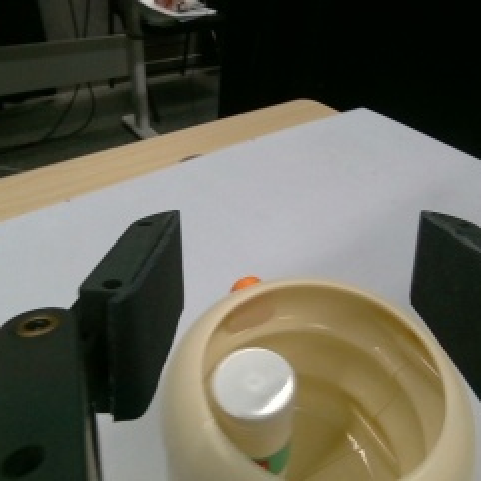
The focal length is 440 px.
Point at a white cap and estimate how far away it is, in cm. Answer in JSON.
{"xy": [253, 375], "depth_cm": 13.5}
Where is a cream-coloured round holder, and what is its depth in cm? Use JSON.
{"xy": [383, 425], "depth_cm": 19.7}
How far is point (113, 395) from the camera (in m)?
0.074
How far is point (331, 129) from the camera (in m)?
0.520
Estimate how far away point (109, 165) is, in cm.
44.9
